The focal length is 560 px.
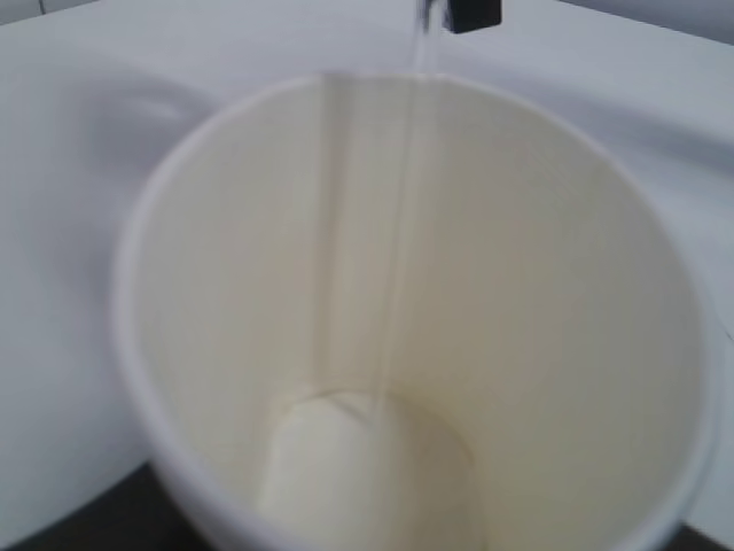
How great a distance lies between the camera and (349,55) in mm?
415

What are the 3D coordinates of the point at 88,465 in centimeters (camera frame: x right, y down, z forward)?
(-7.3, 5.5, 15.0)

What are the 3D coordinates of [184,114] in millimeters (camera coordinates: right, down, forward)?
(-102, -79, 316)

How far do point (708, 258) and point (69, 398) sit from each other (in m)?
0.26

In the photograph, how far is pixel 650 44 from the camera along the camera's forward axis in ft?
1.69

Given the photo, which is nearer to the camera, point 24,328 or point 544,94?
point 24,328

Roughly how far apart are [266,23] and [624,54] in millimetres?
299

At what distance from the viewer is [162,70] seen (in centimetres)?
36.0

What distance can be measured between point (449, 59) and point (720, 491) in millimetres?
347

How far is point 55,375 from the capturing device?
0.563ft

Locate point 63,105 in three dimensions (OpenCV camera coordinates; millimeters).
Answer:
(-165, -83, 311)

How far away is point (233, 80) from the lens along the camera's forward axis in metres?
0.36

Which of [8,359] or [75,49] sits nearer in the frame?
[8,359]

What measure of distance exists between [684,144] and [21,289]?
358 mm

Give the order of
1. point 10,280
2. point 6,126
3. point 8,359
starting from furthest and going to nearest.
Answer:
point 6,126
point 10,280
point 8,359

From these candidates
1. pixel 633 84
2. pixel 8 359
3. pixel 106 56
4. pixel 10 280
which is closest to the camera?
pixel 8 359

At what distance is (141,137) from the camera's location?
29.1 cm

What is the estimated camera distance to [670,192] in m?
0.30

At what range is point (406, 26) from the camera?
0.48m

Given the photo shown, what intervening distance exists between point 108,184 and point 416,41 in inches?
10.64

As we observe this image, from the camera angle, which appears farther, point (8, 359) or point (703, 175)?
point (703, 175)

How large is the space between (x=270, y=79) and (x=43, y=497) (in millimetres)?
284

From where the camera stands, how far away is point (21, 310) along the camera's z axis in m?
0.19
